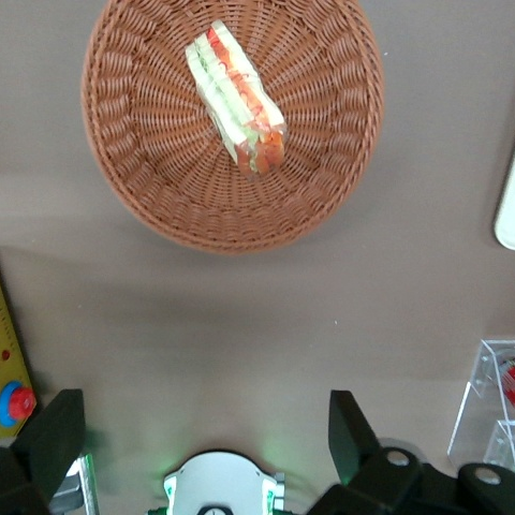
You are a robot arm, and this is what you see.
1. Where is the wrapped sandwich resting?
The wrapped sandwich is in the round wicker basket.
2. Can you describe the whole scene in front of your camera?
A round brown wicker basket holding a wrapped sandwich sits on a plain grey-brown surface. A yellow box with a red button is at the left edge, and a clear container with something red inside is at the right. Black gripper parts and a white rounded device show along the bottom, and part of a white object is at the right edge.
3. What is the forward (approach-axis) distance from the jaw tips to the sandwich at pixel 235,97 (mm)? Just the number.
217
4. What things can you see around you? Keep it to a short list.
Wicker basket, wrapped sandwich, yellow box with red button, clear container, white device, black gripper parts.
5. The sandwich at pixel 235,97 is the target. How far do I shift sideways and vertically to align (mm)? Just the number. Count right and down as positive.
(9, -159)
